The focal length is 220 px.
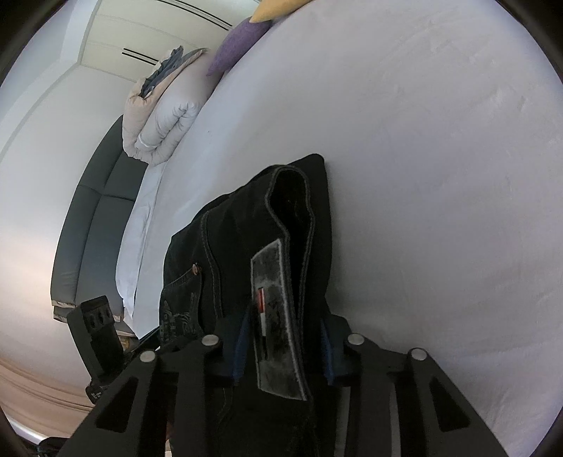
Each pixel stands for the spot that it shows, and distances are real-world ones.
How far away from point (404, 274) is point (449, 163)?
0.056 meters

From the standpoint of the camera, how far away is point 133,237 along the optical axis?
3.649 feet

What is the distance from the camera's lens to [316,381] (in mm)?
85

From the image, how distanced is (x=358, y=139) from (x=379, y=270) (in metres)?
0.082

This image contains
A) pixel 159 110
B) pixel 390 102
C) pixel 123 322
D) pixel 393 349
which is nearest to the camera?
pixel 393 349

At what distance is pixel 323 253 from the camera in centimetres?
11.0

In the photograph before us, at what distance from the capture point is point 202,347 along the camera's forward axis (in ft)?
0.239

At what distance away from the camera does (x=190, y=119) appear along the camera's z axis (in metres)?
0.890

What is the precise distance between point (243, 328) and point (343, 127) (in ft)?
0.450

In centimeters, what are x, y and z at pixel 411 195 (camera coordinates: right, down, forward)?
(6.0, -2.2, 8.4)

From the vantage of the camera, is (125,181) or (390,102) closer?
(390,102)

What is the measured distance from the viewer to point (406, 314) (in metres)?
0.073

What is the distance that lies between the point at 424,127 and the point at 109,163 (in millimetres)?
2141

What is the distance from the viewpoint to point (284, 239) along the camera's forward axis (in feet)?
0.349

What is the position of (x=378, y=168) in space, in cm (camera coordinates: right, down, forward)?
(5.2, -4.0, 10.2)

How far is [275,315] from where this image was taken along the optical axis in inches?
3.90

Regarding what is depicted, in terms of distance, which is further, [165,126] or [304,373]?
[165,126]

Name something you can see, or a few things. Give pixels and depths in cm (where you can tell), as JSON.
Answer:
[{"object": "purple cushion", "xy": [239, 46]}, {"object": "bed", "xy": [439, 175], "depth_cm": 7.5}, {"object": "dark sofa", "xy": [94, 225]}, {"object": "folded white duvet", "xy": [165, 119], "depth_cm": 85.4}, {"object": "jeans", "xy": [239, 225]}]
